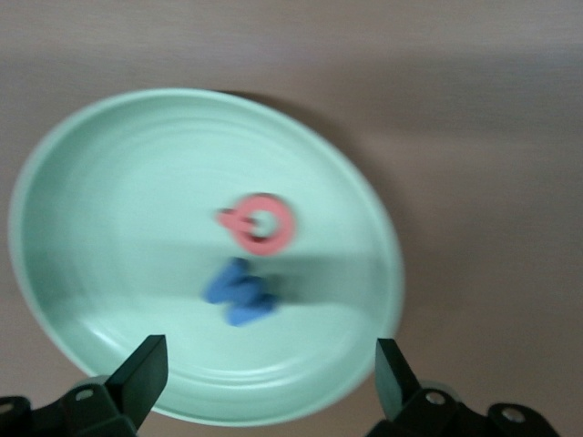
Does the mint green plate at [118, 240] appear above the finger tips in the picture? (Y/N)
Y

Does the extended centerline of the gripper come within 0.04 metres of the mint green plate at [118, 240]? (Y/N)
N

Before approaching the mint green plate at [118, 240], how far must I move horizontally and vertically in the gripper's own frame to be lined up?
left by 0.091 metres, up by 0.048 metres

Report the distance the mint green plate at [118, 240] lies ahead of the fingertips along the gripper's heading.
0.042 metres

